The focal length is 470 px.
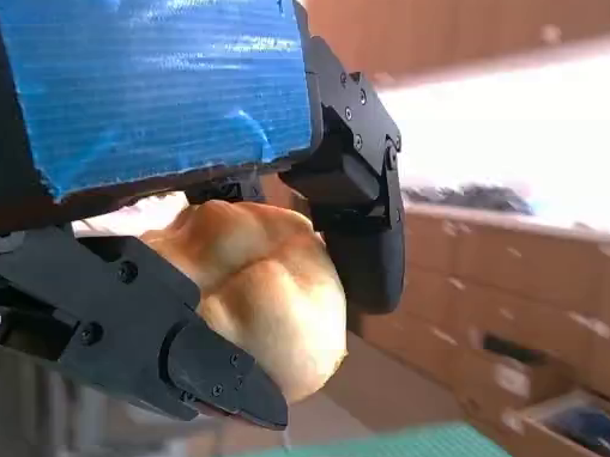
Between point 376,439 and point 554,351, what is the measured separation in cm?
167.3

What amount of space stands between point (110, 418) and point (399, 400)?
1.449 m

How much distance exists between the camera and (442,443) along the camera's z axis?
0.486 metres

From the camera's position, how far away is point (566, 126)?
2.074 m

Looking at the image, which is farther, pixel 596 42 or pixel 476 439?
pixel 596 42

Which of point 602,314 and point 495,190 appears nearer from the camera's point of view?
point 602,314

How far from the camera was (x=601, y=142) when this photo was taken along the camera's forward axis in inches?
76.87

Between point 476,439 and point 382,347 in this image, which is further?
point 382,347

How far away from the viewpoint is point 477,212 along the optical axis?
228.8 centimetres

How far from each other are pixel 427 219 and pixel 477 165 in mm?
390

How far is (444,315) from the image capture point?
2.315 m

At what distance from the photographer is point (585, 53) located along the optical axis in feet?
6.200

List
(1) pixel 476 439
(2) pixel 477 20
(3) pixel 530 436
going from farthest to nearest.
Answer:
(2) pixel 477 20 → (3) pixel 530 436 → (1) pixel 476 439

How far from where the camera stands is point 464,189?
2531 mm

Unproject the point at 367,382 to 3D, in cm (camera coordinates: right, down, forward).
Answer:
(29.2, 72.1, 218.1)

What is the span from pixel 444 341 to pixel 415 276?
37.1 cm

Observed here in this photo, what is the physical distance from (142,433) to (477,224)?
5.837 feet

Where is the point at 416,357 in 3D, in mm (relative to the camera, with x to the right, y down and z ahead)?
(584, 675, 2440)

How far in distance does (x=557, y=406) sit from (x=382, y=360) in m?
0.926

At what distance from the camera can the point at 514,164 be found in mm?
2294

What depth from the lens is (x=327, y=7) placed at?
321.0 cm

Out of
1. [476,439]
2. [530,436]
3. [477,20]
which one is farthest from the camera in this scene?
[477,20]

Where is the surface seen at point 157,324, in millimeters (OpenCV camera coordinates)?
(-30, 20, 96)
